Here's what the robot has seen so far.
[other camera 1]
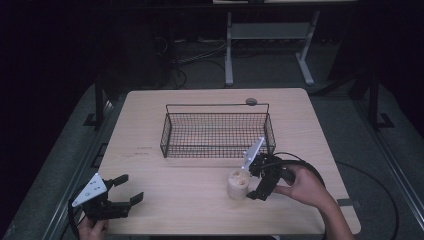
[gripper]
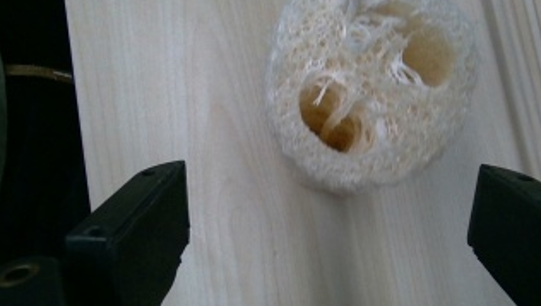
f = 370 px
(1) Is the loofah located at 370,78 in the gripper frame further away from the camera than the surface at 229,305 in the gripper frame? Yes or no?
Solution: No
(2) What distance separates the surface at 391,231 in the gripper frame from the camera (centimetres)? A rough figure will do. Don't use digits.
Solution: Seventeen centimetres
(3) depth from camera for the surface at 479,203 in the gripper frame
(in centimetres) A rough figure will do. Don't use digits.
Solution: Nine centimetres
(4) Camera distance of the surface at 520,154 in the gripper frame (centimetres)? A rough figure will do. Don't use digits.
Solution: Seventeen centimetres
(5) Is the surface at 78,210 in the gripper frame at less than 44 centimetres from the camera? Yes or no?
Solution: Yes
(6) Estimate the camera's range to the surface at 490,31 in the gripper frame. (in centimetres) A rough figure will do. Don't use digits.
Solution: Seventeen centimetres
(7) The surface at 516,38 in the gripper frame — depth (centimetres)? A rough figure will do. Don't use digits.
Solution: Seventeen centimetres
